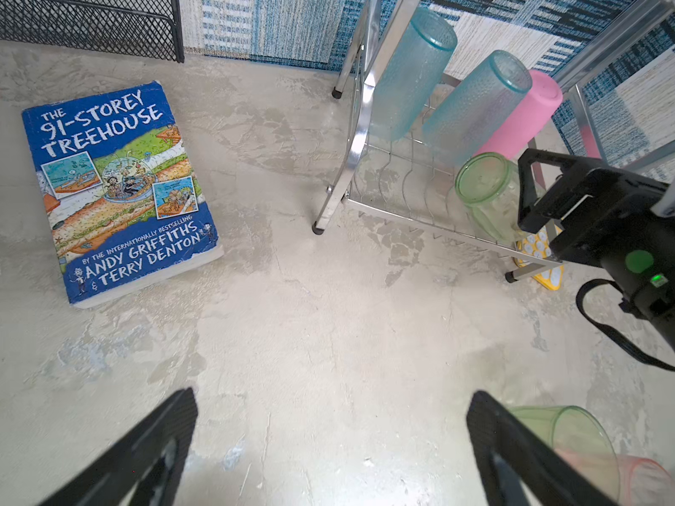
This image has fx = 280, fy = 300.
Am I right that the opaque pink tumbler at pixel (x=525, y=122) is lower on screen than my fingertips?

no

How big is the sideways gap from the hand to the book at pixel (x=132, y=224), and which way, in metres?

left: 0.185

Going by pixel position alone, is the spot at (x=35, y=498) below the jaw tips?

yes

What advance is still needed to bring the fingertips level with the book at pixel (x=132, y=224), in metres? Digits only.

0.190

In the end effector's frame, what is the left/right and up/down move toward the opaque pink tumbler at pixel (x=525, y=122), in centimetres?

right: 25.0 / up: 5.8

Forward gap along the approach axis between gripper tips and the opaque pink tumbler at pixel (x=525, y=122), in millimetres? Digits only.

317

